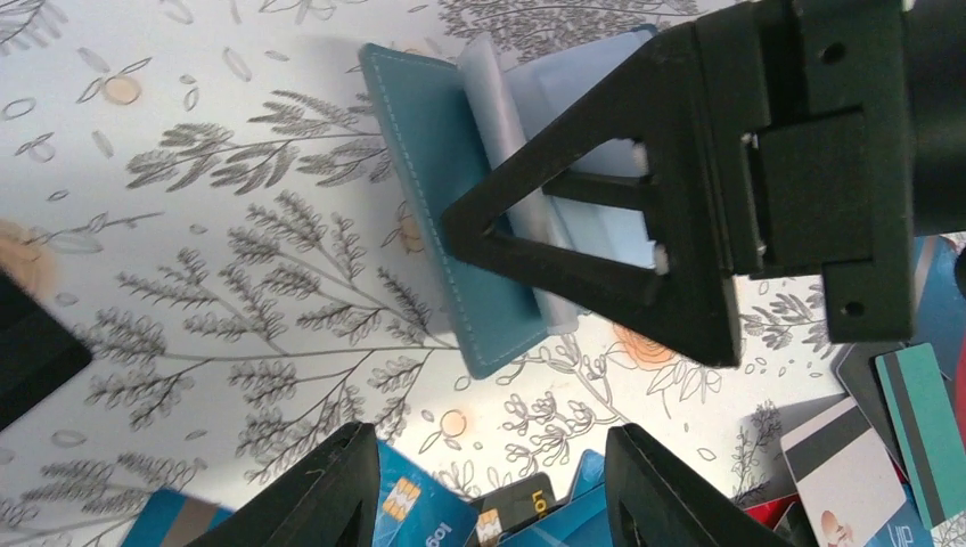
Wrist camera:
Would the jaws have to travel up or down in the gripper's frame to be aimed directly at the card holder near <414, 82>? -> Up
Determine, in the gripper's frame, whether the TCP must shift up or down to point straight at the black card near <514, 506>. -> Down
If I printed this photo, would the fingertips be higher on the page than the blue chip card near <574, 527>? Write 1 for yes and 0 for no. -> 1
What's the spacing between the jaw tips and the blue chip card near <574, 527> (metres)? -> 0.101m
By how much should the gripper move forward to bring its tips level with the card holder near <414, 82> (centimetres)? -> 8.9cm
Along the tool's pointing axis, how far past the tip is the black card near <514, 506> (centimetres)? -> 4.8cm
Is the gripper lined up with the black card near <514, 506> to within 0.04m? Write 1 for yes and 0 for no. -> 0
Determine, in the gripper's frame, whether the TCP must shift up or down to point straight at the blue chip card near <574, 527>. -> Down
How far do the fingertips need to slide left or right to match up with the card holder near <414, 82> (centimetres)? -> Left: 2.5cm
